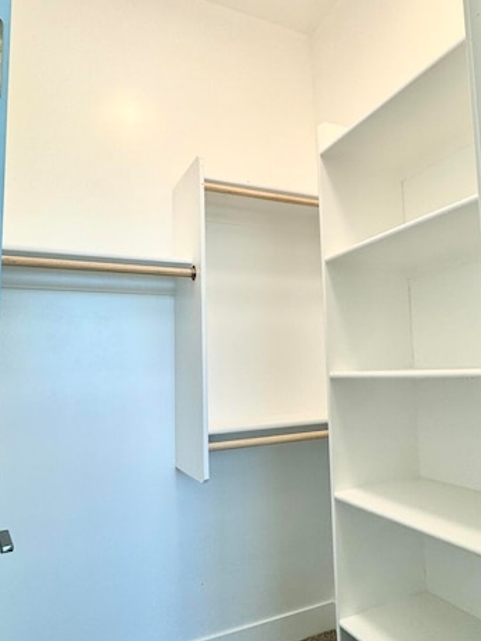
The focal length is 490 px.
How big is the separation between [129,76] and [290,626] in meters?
2.47

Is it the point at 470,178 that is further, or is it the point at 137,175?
the point at 137,175

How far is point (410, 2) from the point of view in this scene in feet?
6.04

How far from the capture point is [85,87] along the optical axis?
2.04m

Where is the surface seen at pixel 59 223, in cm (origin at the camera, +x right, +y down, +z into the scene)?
(-69, -38, 196)

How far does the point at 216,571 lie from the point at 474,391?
1.28 m

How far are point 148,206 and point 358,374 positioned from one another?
1.14 meters

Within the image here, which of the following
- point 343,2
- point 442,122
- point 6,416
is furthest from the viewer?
point 343,2

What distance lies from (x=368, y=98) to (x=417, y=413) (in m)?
1.36

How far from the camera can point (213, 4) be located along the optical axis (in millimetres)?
2280

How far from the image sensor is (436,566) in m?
1.72

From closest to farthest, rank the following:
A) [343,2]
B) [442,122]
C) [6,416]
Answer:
[442,122], [6,416], [343,2]

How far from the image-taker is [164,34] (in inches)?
86.1

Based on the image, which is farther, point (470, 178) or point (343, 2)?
point (343, 2)

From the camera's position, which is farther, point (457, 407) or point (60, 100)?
point (60, 100)

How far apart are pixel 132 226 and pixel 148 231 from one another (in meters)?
0.07

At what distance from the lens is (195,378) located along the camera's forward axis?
1.81m

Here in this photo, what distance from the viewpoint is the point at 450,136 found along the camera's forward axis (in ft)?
5.16

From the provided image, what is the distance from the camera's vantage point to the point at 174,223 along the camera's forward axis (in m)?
2.12

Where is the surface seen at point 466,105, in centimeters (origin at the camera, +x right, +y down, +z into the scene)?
(68, -64, 139)

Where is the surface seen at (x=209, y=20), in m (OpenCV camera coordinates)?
(-0.14, -1.40, 2.27)

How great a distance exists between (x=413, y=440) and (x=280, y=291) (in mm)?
861

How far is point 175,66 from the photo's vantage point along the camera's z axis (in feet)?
7.18
